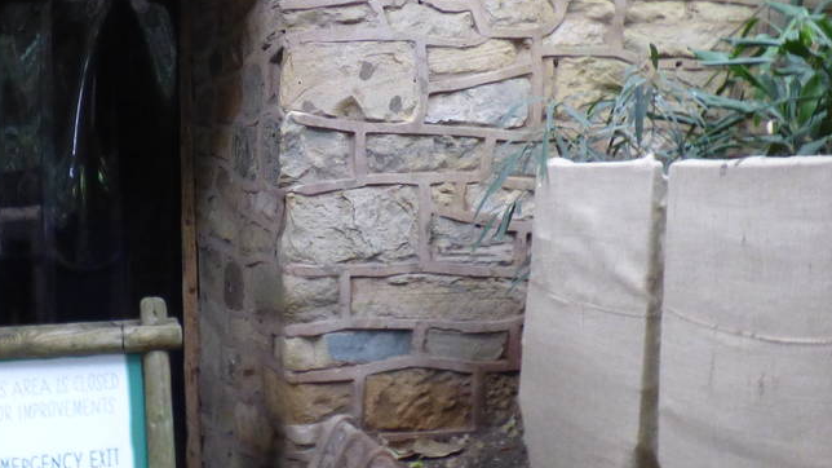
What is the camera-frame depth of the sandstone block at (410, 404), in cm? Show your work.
Opposite edges: (361, 400), (473, 398)
Physical span across the view: about 34.8 cm
Span in pixels = sqrt((473 - 361)^2 + (400 - 398)^2) = 112 px
Focal length: about 1190 px
Distance = focal length * physical span / span in pixels = 1190 * 34.8 / 112 = 369.8 cm
